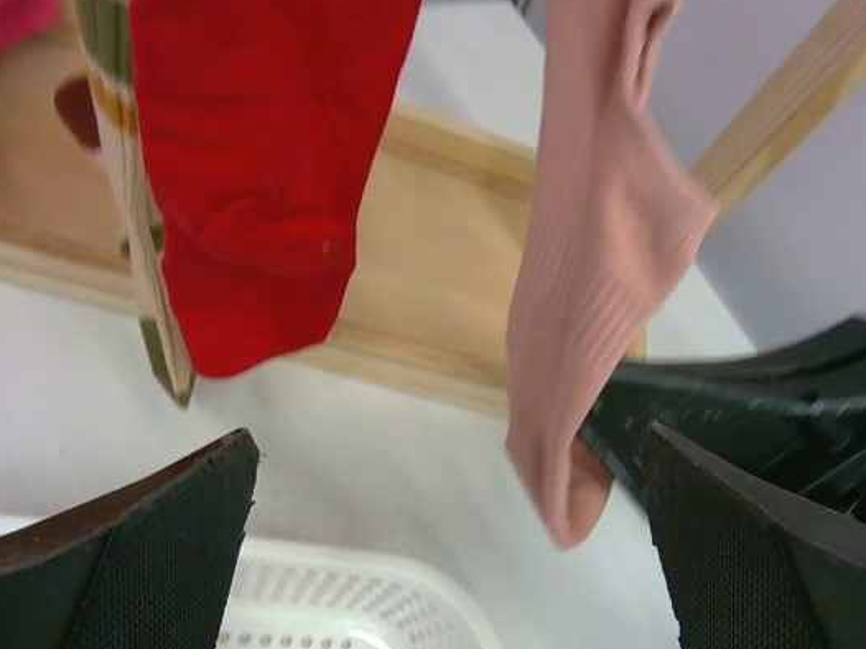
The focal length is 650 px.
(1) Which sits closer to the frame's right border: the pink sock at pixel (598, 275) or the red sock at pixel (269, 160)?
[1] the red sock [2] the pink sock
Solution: 2
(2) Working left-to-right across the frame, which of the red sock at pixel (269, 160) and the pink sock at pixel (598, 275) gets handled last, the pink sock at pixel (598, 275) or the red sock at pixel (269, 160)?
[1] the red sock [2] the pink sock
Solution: 2
